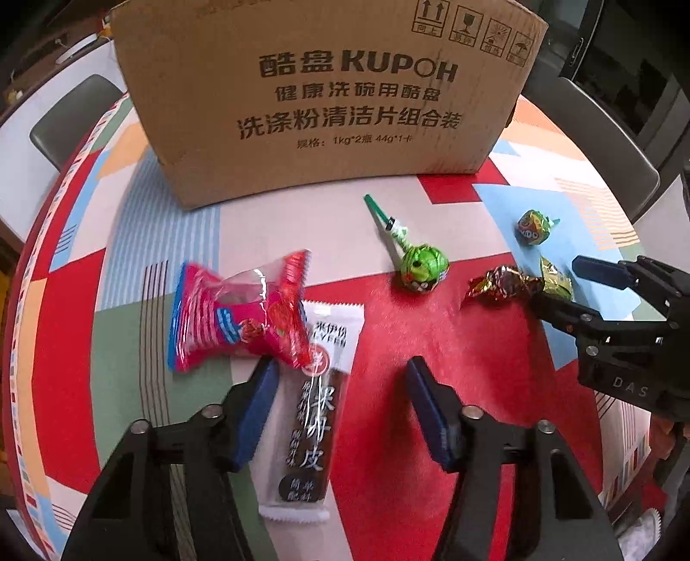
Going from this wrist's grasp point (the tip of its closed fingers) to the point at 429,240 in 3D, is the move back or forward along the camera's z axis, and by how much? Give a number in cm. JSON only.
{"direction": "forward", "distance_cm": 2.7}

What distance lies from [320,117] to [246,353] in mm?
124

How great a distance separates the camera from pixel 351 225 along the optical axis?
0.158 metres

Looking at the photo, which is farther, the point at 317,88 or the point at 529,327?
the point at 529,327

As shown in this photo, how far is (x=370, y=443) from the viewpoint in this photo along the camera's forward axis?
11.0 centimetres

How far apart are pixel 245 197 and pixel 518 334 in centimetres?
19.6

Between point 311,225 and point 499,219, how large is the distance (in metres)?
0.140

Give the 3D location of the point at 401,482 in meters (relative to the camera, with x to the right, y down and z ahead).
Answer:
(0.029, 0.091, 0.101)

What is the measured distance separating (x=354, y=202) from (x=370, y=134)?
46 mm

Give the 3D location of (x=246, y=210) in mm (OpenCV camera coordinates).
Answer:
(-62, -54, 159)

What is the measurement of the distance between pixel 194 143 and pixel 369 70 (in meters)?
0.098

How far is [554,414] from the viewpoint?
0.113m

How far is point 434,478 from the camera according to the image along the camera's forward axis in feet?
0.335

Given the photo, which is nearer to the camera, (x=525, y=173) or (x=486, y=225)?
(x=486, y=225)

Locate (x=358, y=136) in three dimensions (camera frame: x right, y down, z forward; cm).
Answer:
(0.9, -9.2, 13.6)

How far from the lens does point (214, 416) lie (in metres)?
0.070

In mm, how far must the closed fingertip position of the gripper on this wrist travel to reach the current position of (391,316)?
35

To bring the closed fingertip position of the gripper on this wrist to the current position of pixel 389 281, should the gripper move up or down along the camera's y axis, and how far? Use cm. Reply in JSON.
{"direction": "up", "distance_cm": 4.2}

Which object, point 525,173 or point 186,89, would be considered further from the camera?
point 525,173

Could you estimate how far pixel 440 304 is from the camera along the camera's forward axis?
0.459 feet

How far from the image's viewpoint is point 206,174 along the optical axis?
131 millimetres

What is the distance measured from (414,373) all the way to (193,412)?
10.8 cm

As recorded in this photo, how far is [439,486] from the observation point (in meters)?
0.100

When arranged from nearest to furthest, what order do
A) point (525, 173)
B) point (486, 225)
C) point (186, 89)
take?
1. point (186, 89)
2. point (486, 225)
3. point (525, 173)

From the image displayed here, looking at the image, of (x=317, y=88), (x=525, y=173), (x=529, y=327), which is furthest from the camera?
(x=525, y=173)

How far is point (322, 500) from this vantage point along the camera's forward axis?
89 millimetres

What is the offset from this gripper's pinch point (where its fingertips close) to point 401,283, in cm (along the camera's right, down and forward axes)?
(3.3, -4.0, 1.3)
